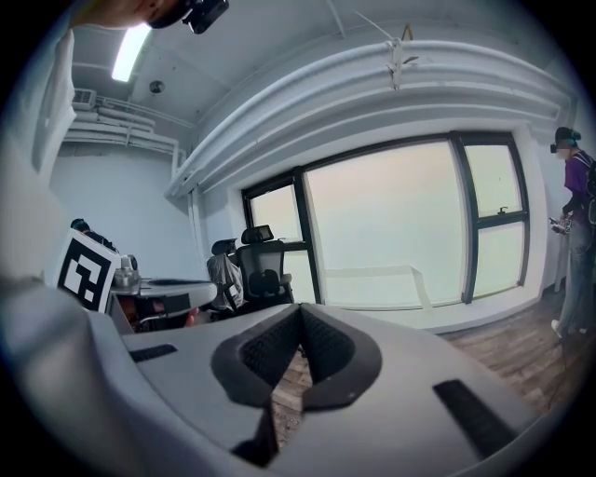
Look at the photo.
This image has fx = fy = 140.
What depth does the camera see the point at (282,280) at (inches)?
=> Around 38.6 inches.
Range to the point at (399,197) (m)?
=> Around 1.147 metres.
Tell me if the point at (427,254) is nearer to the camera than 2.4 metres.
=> Yes.
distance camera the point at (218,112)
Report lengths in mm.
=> Around 1538 millimetres.
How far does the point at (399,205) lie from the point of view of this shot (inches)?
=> Around 45.5 inches.
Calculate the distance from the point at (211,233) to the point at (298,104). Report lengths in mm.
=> Around 2064 millimetres.
